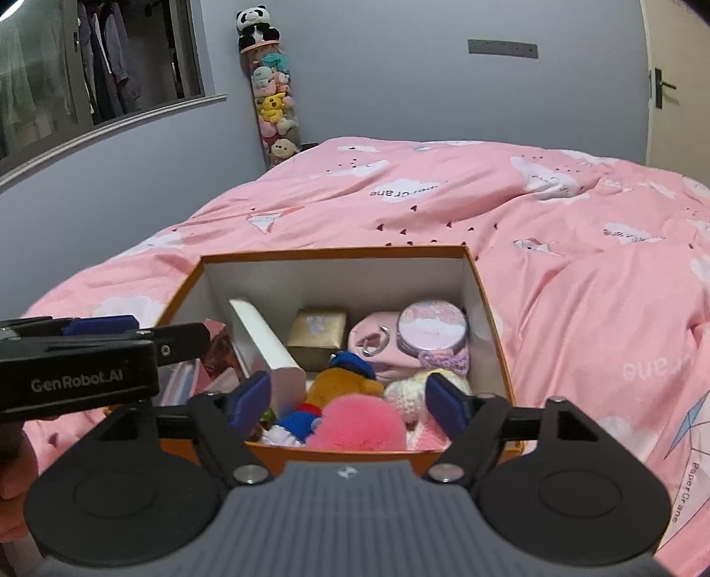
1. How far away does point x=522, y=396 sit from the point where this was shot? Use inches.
around 11.2 inches
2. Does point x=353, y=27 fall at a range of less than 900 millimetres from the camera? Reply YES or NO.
NO
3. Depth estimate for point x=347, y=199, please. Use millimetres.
around 697 millimetres
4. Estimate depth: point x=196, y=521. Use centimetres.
around 3.9 centimetres
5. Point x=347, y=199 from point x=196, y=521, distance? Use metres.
around 0.703 metres
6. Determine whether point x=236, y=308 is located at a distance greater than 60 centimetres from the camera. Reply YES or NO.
NO
